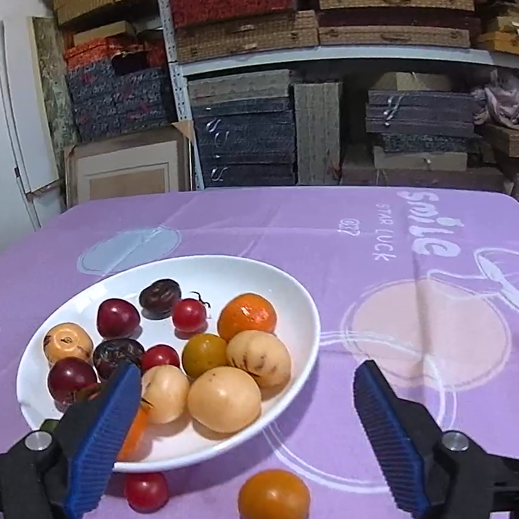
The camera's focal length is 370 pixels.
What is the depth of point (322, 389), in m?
0.269
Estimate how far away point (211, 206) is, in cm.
65.5
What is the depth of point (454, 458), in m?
0.066
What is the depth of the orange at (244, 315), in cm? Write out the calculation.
Real span ≈ 4.4 cm
Opposite edges: (218, 320), (274, 310)
Span in pixels = √((274 - 218)² + (320 - 310)²) = 57 px
Depth = focal length · real span / span in pixels = 370 · 4.4 / 57 = 28.6 cm
